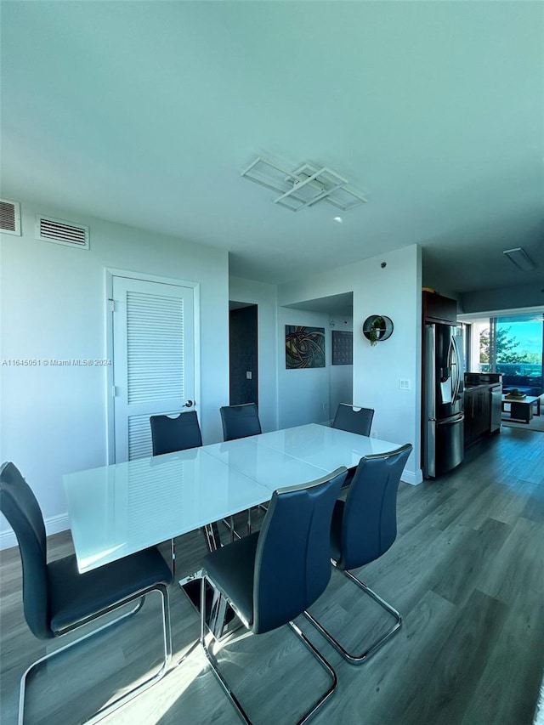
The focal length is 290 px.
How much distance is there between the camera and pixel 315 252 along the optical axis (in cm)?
354

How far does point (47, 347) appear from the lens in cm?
243

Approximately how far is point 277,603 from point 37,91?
2.44 m

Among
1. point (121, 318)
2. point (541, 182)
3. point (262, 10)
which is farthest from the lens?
point (121, 318)

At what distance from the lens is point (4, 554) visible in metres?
2.21

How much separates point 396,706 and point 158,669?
41.7 inches

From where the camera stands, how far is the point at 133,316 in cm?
285

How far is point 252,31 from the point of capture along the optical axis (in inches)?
43.4

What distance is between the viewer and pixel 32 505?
1351 millimetres

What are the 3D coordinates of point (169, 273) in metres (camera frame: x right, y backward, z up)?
(-1.08, -3.07, 0.94)

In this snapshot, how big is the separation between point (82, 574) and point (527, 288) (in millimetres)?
7360

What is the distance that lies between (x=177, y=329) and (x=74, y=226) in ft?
4.06

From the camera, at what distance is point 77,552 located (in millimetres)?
1047

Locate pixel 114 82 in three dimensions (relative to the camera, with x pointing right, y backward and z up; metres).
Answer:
(-0.70, -1.30, 1.25)

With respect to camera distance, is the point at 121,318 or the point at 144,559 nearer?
the point at 144,559

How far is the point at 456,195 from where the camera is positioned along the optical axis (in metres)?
2.23

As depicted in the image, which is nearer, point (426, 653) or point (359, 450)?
point (426, 653)

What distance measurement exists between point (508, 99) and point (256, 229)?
6.45 ft

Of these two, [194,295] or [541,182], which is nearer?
[541,182]

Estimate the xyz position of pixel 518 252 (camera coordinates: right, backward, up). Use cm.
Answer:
(292, -346, 131)

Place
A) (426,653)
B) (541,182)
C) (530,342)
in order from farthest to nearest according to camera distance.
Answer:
(530,342) > (541,182) > (426,653)

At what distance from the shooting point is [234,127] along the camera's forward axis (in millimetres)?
1564

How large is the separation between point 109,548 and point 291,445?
1.42m
